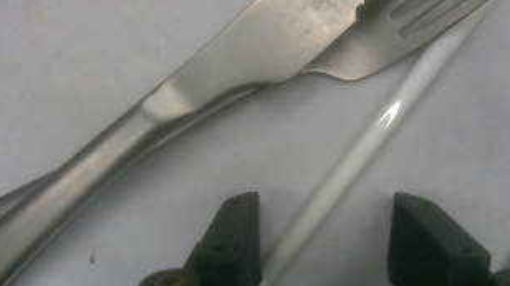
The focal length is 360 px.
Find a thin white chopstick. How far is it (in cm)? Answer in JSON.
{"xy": [356, 152], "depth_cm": 10.8}
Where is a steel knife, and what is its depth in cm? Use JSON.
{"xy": [216, 78], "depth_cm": 9.4}
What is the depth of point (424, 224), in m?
0.077
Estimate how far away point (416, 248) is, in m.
0.078
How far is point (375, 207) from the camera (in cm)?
10.8
